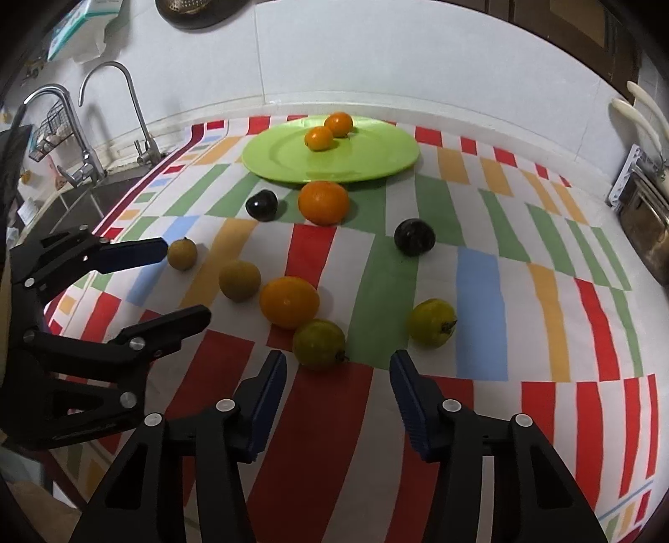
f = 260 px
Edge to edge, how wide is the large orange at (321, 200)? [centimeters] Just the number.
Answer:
4.1
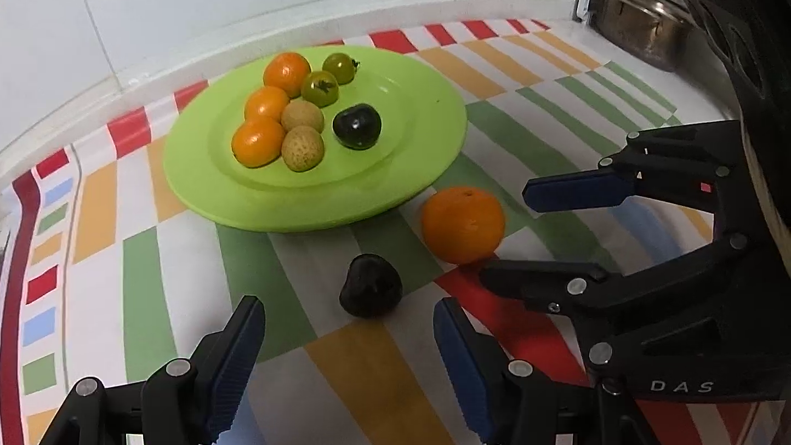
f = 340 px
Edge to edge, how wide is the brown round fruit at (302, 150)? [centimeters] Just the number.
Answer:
2.6
